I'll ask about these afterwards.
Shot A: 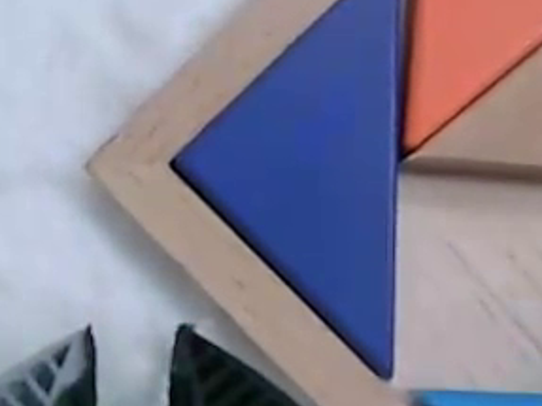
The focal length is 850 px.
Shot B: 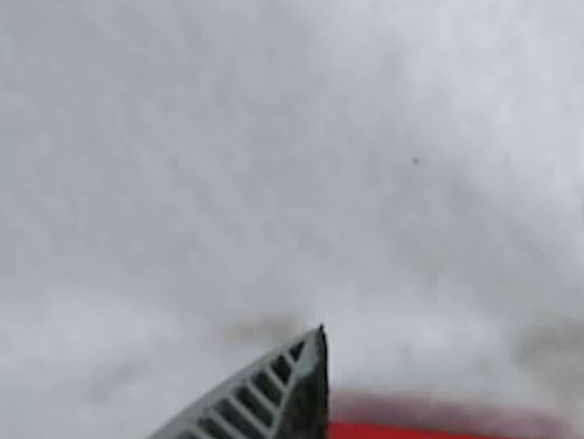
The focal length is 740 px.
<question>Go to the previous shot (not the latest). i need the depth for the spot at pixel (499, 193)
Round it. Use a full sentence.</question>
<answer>The range from the camera to the spot at pixel (499, 193) is 14 centimetres.</answer>
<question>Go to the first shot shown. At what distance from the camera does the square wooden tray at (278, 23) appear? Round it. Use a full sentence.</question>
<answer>The square wooden tray at (278, 23) sits 13 centimetres from the camera.</answer>
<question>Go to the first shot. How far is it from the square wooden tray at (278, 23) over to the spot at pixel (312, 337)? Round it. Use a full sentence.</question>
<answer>Between the square wooden tray at (278, 23) and the spot at pixel (312, 337), the distance is 5 centimetres.</answer>
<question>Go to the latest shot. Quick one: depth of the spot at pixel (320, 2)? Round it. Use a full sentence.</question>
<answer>Along the camera's viewing axis, the spot at pixel (320, 2) is 11 centimetres out.</answer>
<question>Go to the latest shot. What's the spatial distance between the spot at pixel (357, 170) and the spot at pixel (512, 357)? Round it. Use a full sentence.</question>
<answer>The direct distance between the spot at pixel (357, 170) and the spot at pixel (512, 357) works out to 4 centimetres.</answer>
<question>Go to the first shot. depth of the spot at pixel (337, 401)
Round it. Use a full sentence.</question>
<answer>The spot at pixel (337, 401) appears at a camera distance of 13 centimetres.</answer>
